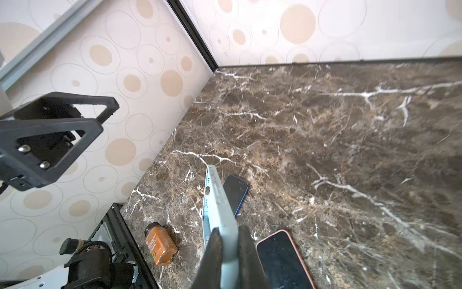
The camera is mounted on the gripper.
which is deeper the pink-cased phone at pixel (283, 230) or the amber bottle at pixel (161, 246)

The amber bottle

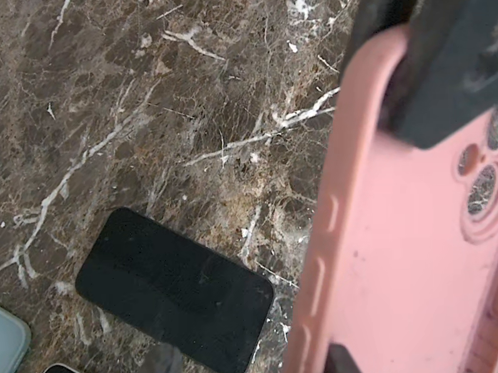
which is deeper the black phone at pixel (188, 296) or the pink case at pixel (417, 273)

The black phone

